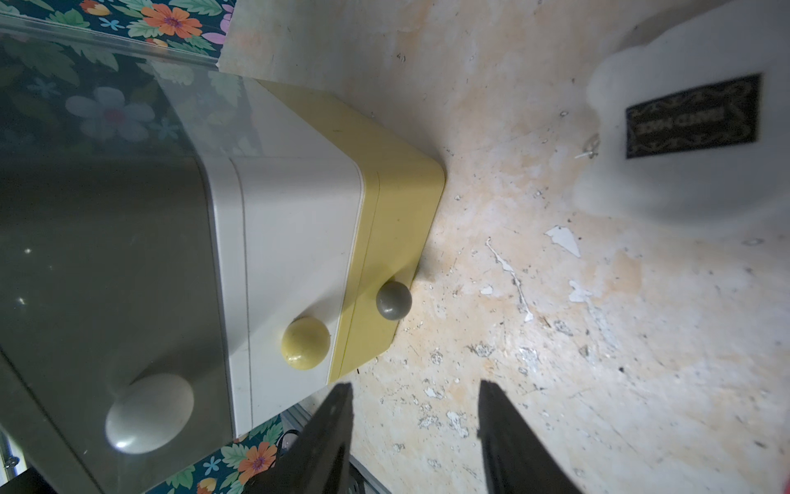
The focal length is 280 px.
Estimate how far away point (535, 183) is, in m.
0.16
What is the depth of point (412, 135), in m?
0.23
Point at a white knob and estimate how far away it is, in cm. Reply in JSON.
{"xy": [149, 413], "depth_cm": 12.0}
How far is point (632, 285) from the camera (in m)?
0.14
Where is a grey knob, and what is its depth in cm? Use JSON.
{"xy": [393, 299], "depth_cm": 21.1}
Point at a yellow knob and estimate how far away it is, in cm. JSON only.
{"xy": [305, 342], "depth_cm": 16.6}
